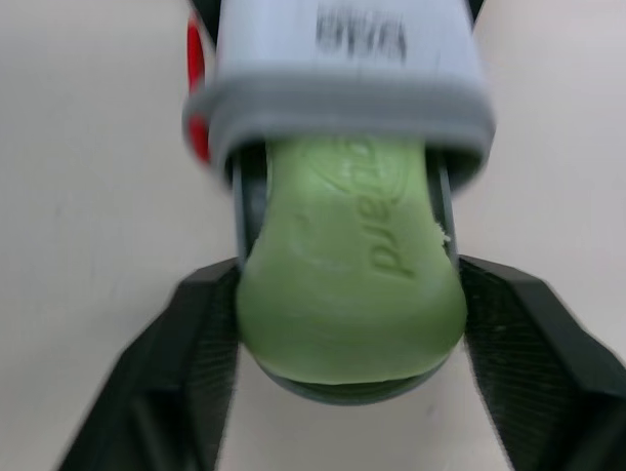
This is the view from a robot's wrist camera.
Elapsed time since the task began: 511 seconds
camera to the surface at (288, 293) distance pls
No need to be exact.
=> 8cm.
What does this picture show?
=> A close-up of a green bar with lettering between two dark gripper fingers, with a white and grey object above it, over a pale surface.
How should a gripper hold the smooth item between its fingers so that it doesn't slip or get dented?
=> Gently but firmly, from both sides
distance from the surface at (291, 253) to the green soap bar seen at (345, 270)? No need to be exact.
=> 1cm.
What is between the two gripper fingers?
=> A green bar with lettering pressed into it is between the two dark fingers.
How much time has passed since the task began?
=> 511 seconds
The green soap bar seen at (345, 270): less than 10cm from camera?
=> Yes.
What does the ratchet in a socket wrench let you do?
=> It lets you keep turning a fastener in one direction without lifting the wrench off and repositioning it.
